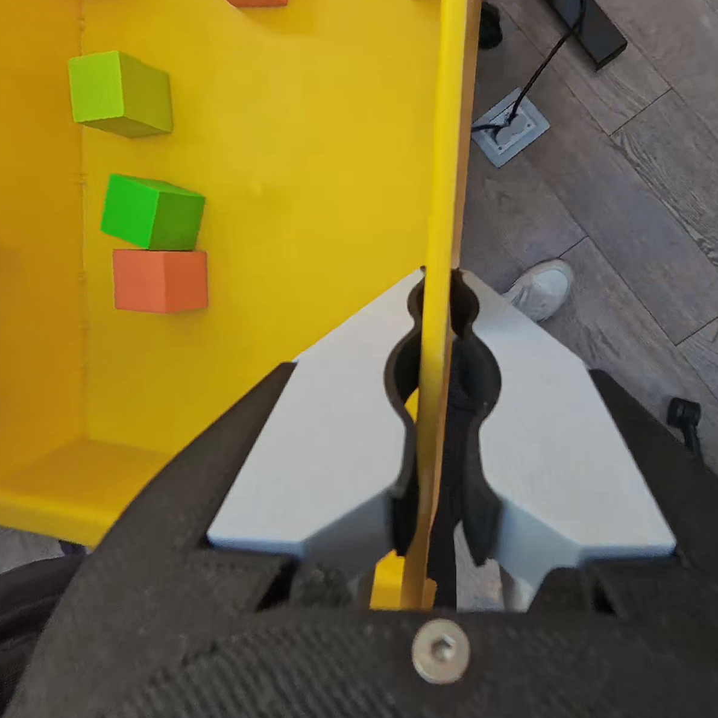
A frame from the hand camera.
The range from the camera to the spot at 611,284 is 0.98 m.
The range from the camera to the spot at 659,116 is 0.92 m.
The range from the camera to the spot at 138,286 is 0.23 m.
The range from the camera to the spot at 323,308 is 0.23 m.
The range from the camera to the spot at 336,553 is 0.07 m.
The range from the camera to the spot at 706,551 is 0.06 m.
